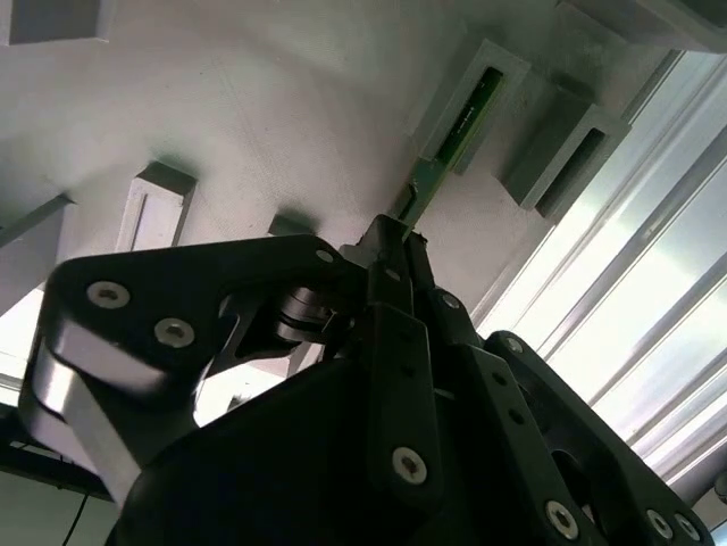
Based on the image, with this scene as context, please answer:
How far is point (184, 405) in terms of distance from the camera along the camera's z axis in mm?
71

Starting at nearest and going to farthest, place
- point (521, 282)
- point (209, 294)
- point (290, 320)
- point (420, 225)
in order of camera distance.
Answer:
point (209, 294) → point (290, 320) → point (420, 225) → point (521, 282)

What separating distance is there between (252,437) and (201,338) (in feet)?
0.06

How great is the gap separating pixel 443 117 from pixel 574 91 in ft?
0.17

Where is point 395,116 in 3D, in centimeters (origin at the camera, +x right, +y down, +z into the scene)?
(1.1, -5.1, 14.8)

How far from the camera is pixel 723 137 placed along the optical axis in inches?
6.23

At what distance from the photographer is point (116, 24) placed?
0.13 metres

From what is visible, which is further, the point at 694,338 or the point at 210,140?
the point at 694,338

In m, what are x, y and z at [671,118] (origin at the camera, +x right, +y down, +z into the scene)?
(0.108, -0.053, 0.155)

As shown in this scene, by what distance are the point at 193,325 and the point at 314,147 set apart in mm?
94

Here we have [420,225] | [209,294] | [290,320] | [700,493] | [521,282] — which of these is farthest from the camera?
[700,493]

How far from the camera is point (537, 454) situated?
0.246ft

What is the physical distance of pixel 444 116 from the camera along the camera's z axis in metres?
0.13

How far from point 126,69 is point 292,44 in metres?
0.05

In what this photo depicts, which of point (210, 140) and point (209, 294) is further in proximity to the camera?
point (210, 140)

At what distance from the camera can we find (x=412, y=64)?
0.14m

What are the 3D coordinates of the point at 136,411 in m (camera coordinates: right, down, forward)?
(-0.034, 0.021, 0.067)

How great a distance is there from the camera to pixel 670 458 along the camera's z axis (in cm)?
24.7

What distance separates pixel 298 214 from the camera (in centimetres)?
16.5

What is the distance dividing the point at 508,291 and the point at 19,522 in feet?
4.62

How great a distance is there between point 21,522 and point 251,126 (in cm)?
139.9

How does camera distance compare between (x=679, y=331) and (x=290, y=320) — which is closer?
(x=290, y=320)

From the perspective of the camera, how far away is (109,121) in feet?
0.49
